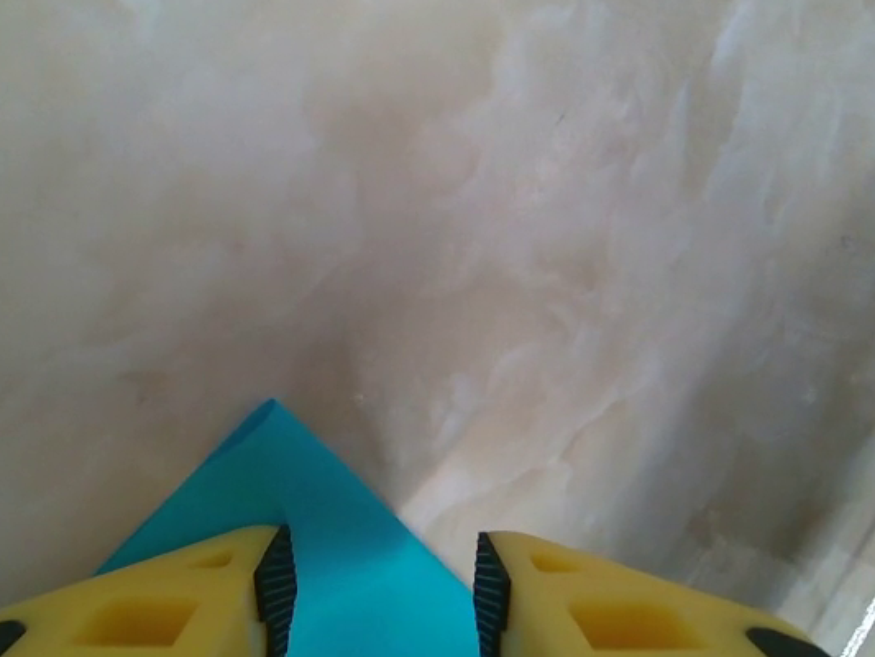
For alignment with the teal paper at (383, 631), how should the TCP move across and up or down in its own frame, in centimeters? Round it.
0 cm left, then 2 cm down
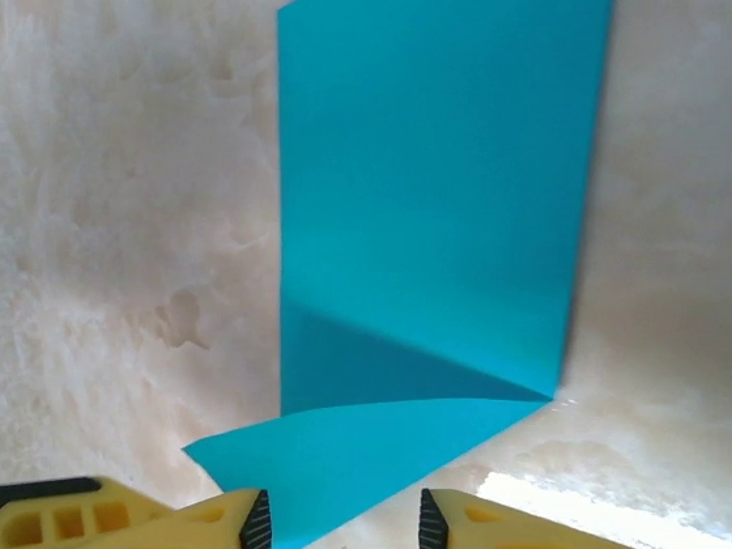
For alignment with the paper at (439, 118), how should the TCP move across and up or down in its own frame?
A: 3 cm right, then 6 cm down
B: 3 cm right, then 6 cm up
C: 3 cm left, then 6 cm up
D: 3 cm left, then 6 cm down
B
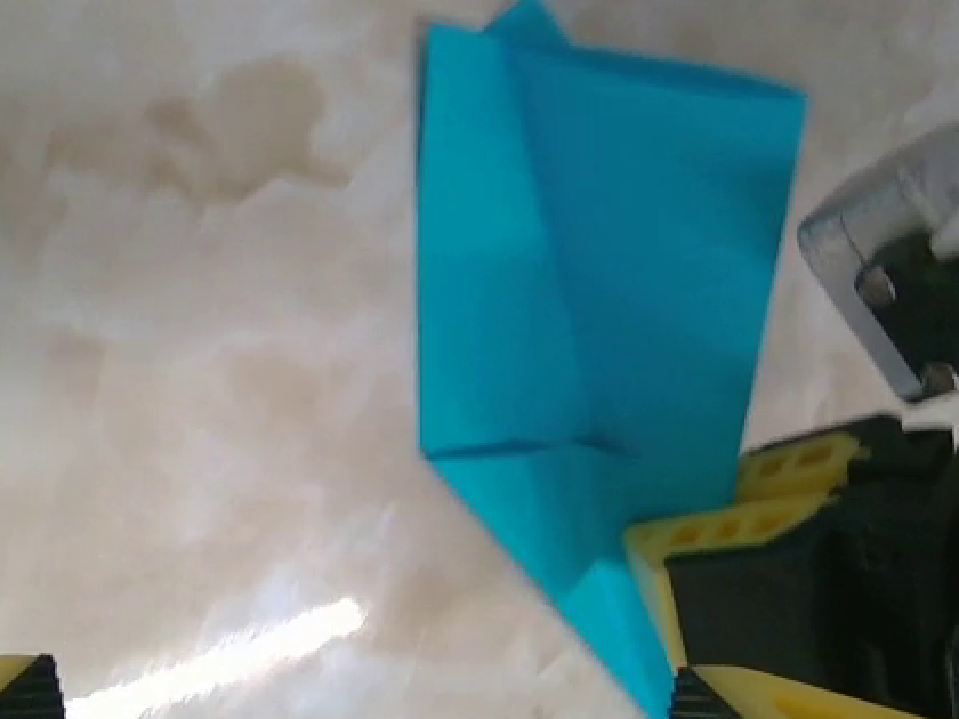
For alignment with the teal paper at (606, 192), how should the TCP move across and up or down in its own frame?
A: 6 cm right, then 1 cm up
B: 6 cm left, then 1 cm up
A
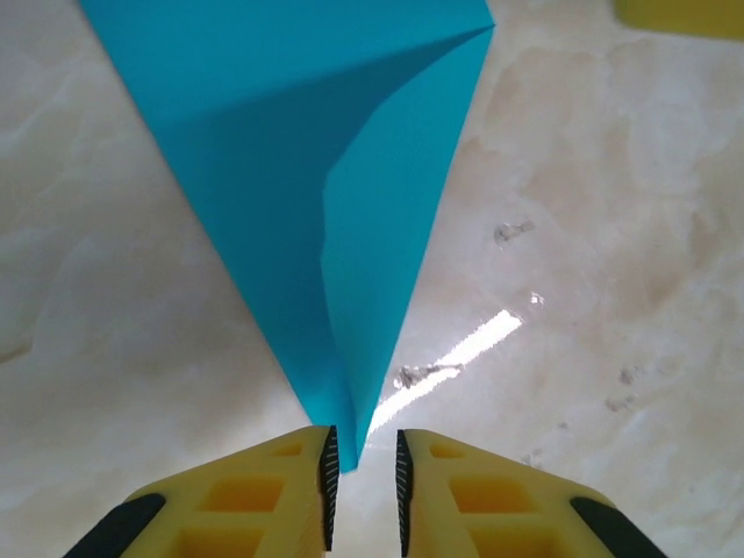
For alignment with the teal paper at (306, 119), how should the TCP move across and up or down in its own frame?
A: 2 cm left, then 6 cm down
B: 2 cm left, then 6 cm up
B
